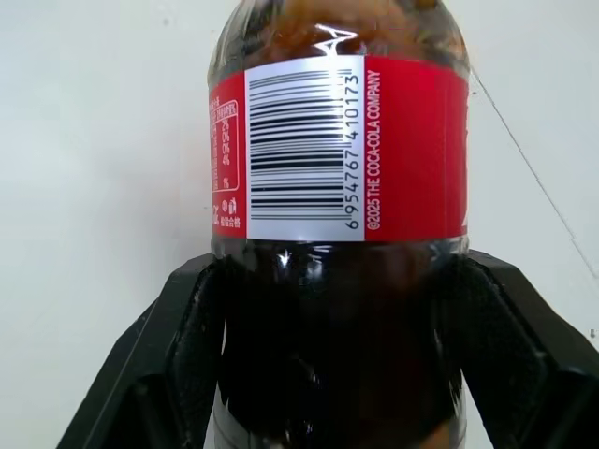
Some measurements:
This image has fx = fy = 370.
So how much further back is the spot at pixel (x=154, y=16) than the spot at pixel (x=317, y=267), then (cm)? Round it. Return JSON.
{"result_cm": 6}
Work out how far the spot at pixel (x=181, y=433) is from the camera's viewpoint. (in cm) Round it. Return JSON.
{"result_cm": 6}
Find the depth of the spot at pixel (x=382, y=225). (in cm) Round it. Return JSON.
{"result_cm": 7}
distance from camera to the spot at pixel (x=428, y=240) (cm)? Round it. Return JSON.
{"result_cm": 7}
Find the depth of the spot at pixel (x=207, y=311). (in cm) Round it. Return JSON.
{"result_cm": 7}
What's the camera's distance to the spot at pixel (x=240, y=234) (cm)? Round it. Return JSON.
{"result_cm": 7}
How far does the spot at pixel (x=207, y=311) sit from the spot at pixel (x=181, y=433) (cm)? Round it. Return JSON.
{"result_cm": 2}
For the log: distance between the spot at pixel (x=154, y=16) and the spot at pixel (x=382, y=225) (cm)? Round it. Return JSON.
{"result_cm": 11}
